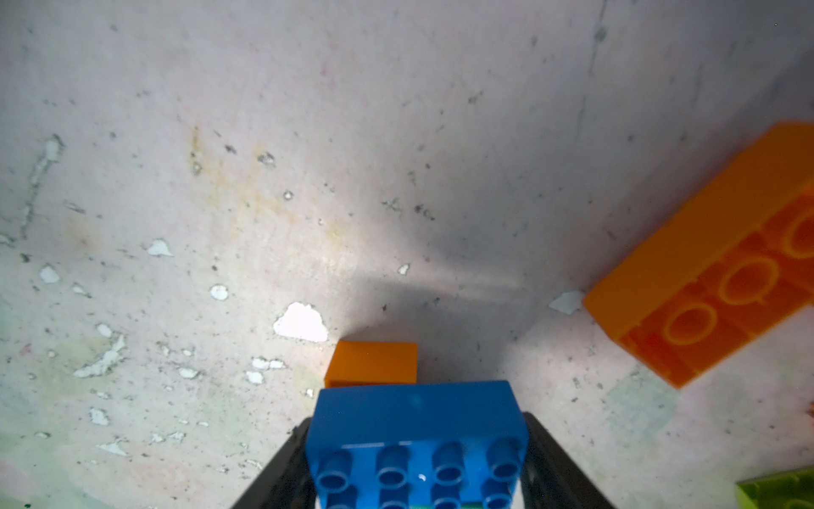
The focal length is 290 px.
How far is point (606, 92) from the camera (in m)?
0.077
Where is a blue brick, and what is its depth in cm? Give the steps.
Position in the image: (414, 414)
Endpoints: (305, 444), (528, 444)
Span in the image = 528 - 305 = 223 px
Real span ≈ 6.1 cm
Depth = focal length × real span / span in the image = 290 × 6.1 / 223 = 7.9 cm
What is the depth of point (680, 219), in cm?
8.6
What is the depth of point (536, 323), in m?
0.109
